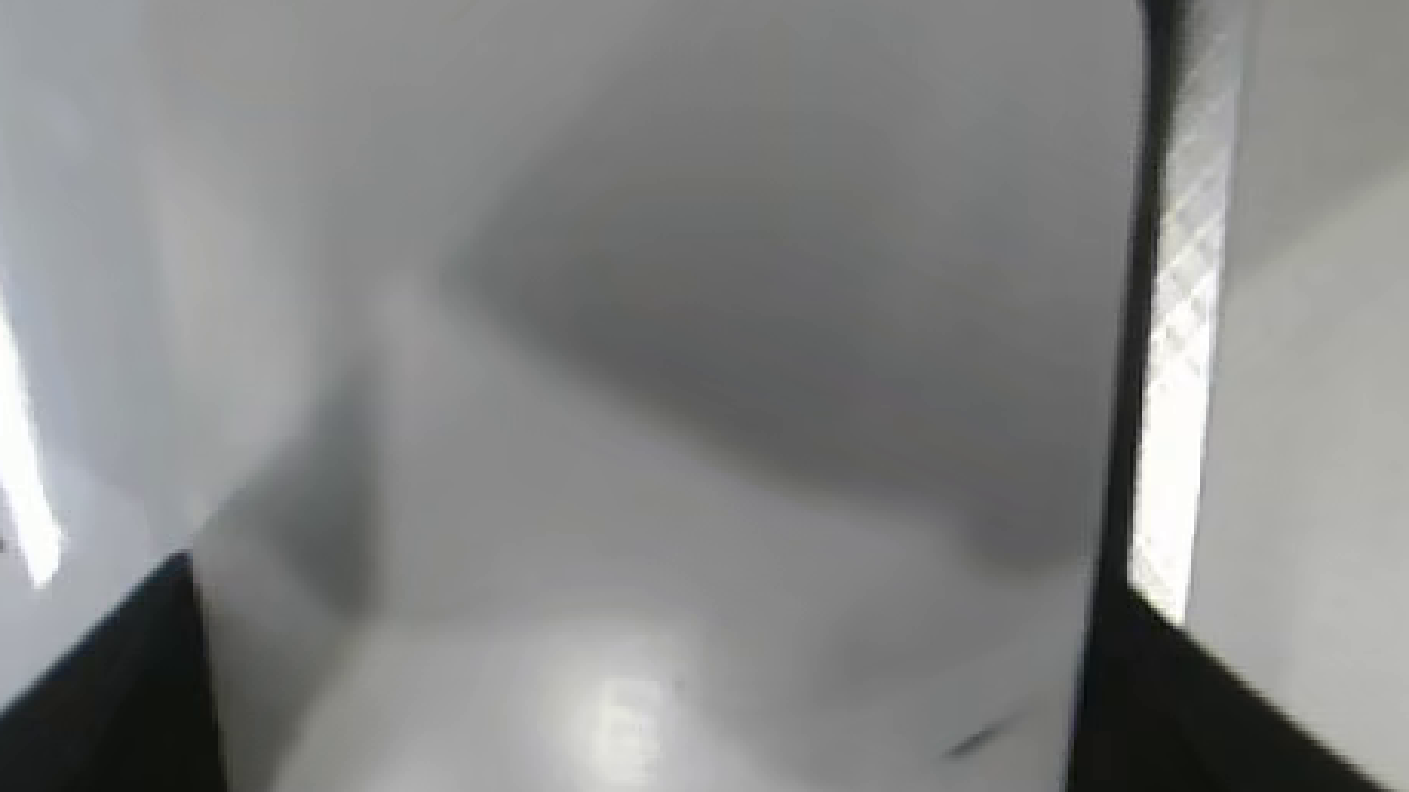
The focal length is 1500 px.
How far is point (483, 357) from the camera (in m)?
0.10
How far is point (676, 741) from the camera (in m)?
0.10
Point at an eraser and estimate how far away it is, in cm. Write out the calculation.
Pixel: (655, 483)
Edges: (222, 466), (1103, 466)
Apparent size = 1103 - 222 = 881 px
Physical size ~ 5.8 cm
Distance = focal length * physical size / apparent size = 1500 * 5.8 / 881 = 9.9 cm
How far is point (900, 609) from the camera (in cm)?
9.9
